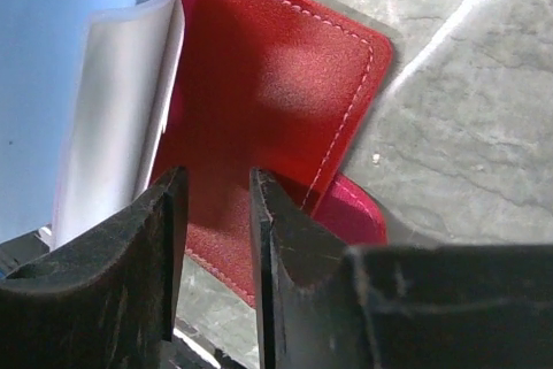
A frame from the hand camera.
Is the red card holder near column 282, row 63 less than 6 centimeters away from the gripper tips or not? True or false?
true

